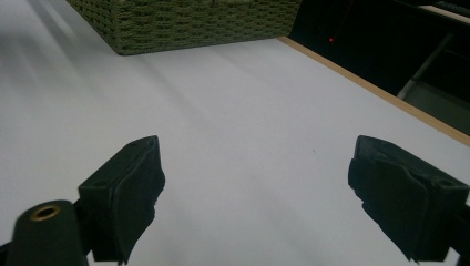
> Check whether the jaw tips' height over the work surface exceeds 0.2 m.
Nope.
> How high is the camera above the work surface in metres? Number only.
0.16
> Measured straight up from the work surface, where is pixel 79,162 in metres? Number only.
0.00
